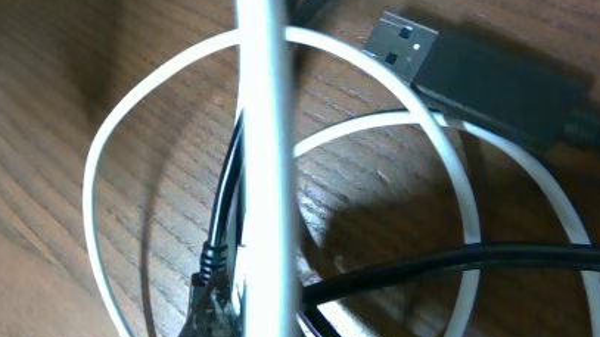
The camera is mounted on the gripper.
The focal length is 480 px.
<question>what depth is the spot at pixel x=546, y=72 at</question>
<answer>9.5 centimeters</answer>
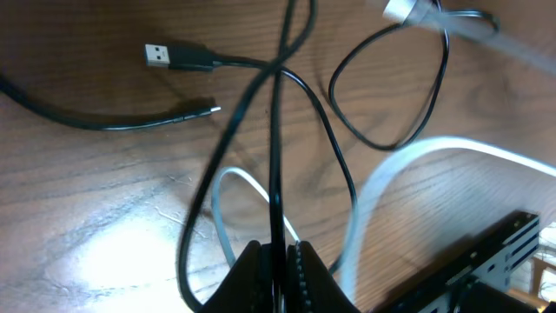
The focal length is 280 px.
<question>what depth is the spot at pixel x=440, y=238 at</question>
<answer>33.9 centimeters</answer>
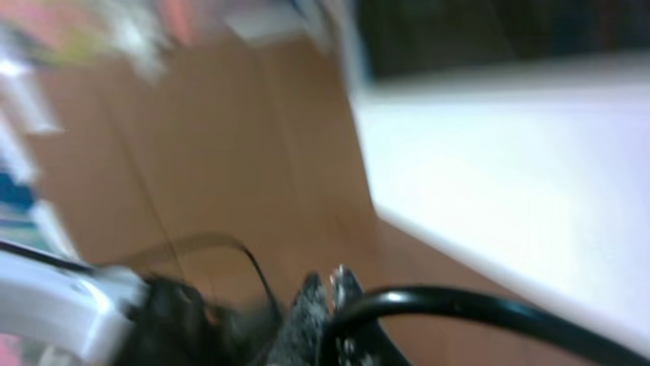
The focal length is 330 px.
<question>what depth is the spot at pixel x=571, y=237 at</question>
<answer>50.6 centimeters</answer>
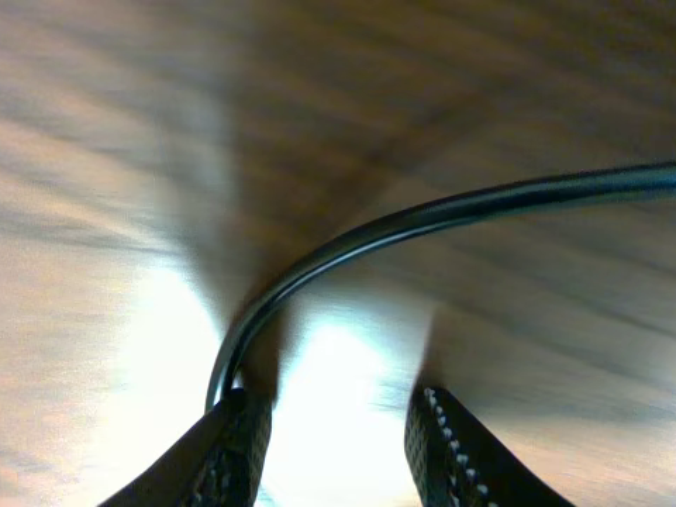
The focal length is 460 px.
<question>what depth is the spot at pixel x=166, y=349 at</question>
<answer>9.1 centimeters</answer>
